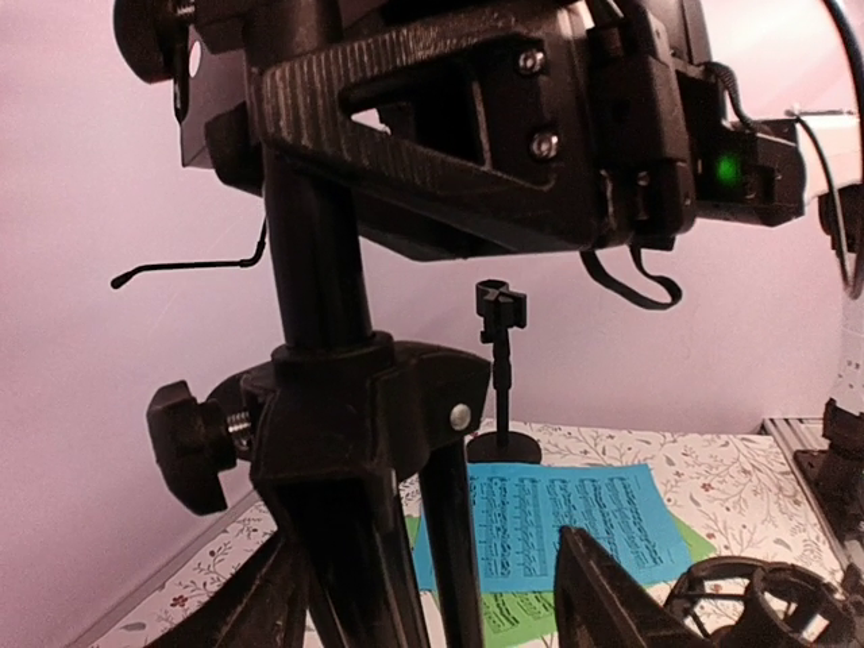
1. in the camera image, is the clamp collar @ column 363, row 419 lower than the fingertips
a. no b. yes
a
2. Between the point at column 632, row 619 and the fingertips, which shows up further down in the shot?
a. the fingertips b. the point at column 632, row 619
b
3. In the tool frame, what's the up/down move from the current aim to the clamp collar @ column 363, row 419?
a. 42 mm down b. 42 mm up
b
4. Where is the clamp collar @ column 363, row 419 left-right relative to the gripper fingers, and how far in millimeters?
11 mm left
